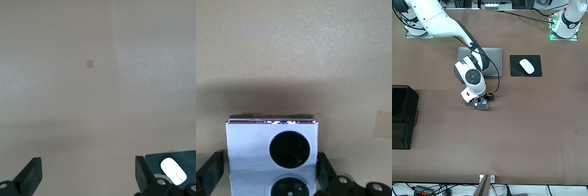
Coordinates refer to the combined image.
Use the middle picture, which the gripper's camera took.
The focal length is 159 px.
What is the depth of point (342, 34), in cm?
12.6
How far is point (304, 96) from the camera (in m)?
0.14
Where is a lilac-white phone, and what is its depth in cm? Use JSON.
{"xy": [272, 157], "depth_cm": 12.6}
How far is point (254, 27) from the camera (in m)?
0.13
